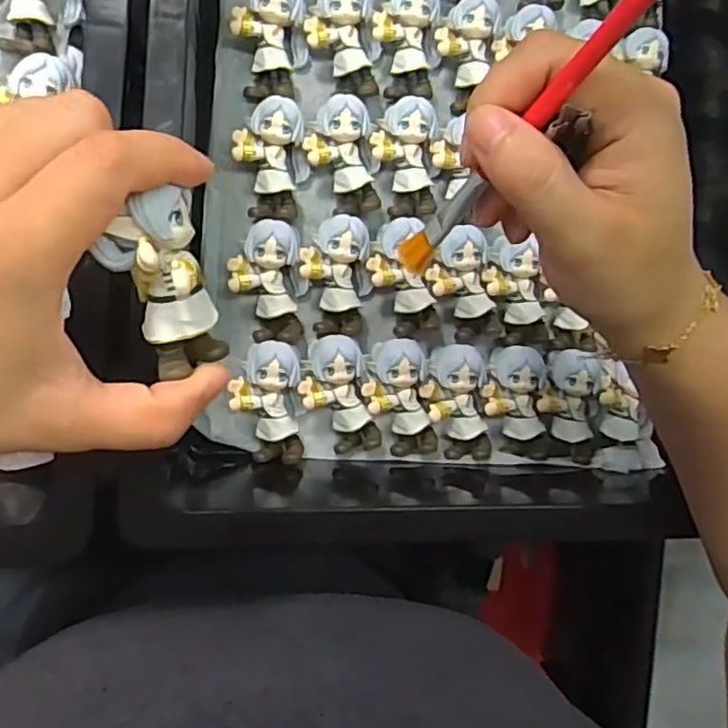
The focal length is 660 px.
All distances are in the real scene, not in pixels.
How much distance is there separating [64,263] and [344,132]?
20.7cm

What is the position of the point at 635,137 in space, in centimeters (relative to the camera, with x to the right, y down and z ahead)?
(7.6, -6.4, 17.7)

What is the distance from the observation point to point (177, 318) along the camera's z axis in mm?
195

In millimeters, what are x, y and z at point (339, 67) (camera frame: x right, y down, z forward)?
(-13, -161, 339)

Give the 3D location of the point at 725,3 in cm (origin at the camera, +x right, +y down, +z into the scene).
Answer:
(21.0, -21.1, 36.2)

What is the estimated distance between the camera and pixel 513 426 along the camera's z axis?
0.38 meters

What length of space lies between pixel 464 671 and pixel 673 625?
0.38 meters

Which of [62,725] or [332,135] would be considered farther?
[332,135]

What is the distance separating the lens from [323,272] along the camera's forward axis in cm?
33.9

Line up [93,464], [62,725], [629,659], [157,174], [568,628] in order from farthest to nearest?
[568,628]
[629,659]
[93,464]
[62,725]
[157,174]

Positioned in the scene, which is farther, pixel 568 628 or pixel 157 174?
pixel 568 628

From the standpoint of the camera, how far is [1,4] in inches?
11.52

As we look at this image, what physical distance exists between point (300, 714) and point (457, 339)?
0.21 meters

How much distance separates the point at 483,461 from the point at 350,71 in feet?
0.73

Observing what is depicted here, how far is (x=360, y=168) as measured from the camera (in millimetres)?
346

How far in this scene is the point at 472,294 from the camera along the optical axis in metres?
0.36

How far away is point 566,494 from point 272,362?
18.2cm

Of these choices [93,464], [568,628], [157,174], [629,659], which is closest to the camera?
[157,174]

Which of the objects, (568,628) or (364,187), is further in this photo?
(568,628)

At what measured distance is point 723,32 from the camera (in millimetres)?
362

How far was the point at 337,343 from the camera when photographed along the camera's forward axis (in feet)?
1.12

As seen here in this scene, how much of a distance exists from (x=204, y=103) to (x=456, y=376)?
0.20 m

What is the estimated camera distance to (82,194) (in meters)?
0.16
